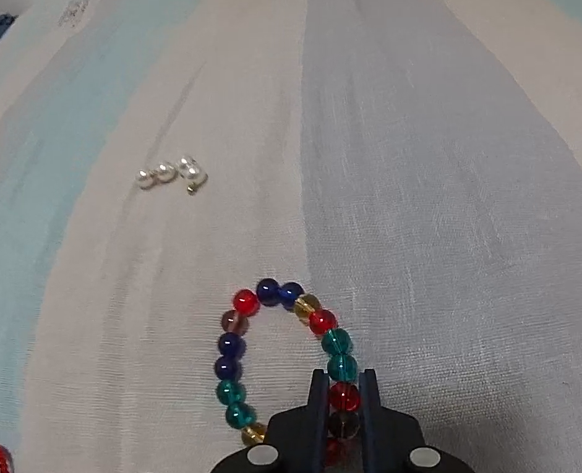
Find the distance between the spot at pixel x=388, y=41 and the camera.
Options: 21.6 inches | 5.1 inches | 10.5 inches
10.5 inches

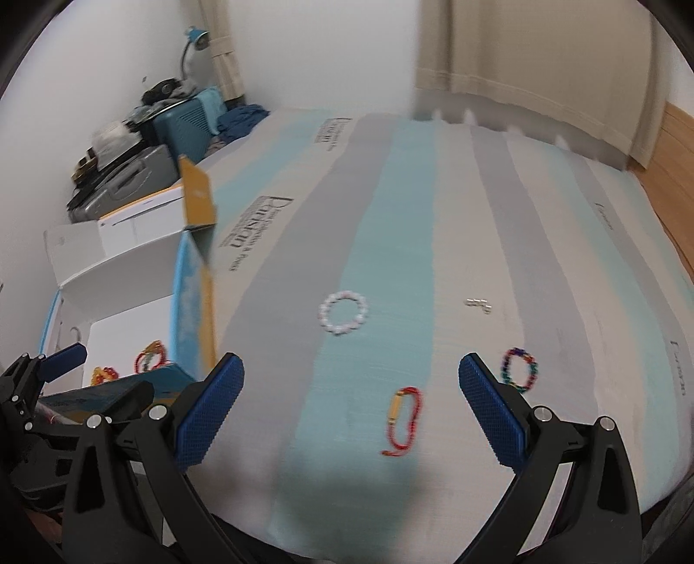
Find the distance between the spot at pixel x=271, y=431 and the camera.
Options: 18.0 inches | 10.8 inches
10.8 inches

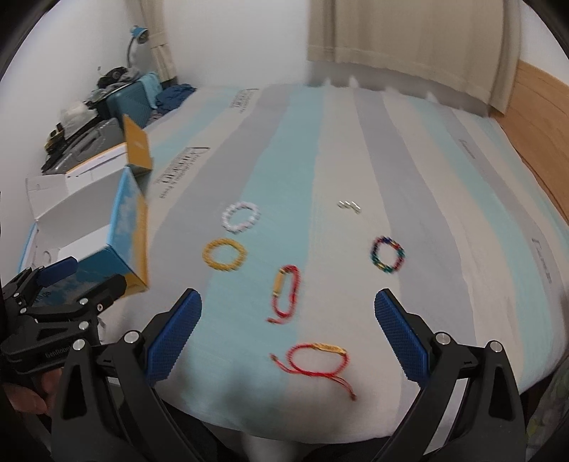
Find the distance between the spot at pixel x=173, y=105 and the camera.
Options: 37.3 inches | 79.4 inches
37.3 inches

